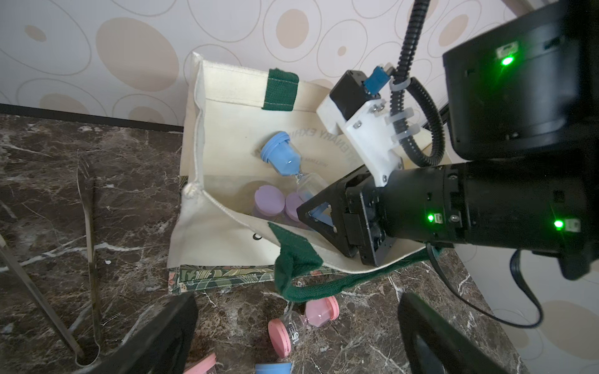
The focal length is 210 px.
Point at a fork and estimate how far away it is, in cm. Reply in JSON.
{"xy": [84, 170], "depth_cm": 29.9}
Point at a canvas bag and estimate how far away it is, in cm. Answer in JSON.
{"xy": [229, 123], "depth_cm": 21.8}
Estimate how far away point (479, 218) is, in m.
0.130
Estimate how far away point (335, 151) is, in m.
0.322
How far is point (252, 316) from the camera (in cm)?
29.2
